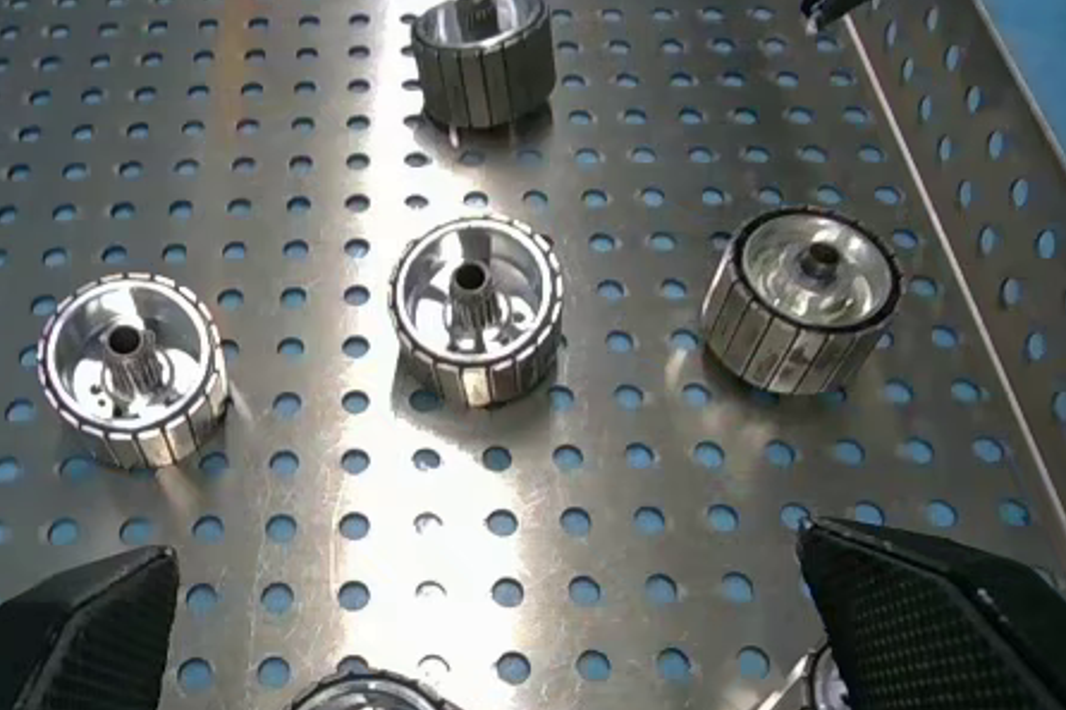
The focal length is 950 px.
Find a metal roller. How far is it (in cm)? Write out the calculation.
Position in the image: (804, 297)
Edge pixels: (745, 380), (850, 223)
Size in pixels = √((850 - 745)² + (380 - 223)²) = 189 px
True size ≈ 4.0 cm
Depth = focal length × true size / size in pixels = 950 × 4.0 / 189 = 20.1 cm
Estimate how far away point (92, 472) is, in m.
0.198
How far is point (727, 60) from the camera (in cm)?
25.5
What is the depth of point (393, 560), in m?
0.188
